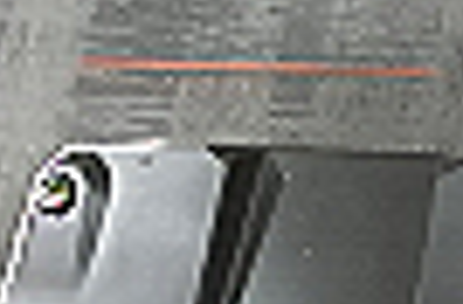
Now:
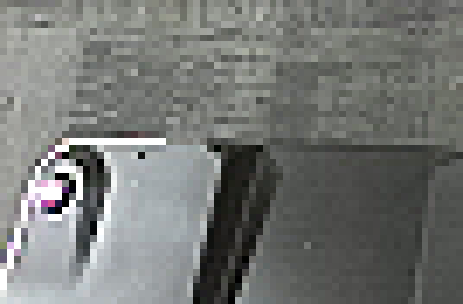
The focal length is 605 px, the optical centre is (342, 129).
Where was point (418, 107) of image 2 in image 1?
[430, 9]
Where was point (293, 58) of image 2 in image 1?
out of view
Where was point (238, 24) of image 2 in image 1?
out of view
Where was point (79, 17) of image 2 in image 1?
out of view
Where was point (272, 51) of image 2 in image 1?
out of view
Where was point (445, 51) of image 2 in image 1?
out of view
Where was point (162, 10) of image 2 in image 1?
out of view
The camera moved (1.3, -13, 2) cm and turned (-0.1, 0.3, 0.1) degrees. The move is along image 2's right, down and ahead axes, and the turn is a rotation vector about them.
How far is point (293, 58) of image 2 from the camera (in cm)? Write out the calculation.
Same point in image 1: out of view, so can't triangulate
Estimated depth ≈ 83.3 cm
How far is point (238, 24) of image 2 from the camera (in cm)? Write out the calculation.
Same point in image 1: out of view, so can't triangulate
Estimated depth ≈ 88.1 cm
